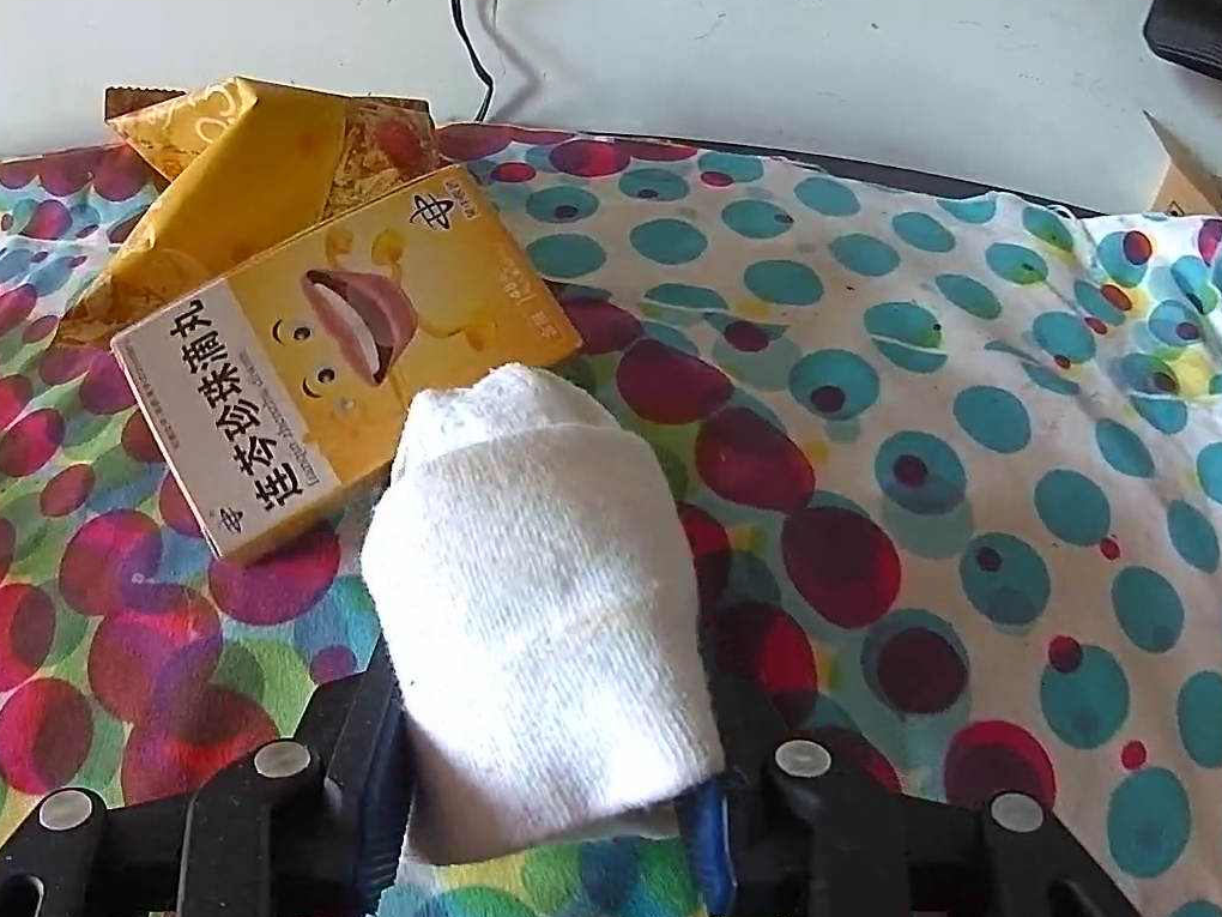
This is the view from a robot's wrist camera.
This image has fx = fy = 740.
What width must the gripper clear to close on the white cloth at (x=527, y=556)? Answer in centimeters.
roughly 4.3 cm
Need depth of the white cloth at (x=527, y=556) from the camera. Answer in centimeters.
roughly 9.5 cm
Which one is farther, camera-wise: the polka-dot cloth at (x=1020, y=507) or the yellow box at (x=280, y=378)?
the polka-dot cloth
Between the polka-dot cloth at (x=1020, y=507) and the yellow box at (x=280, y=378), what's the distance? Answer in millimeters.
roughly 169 mm
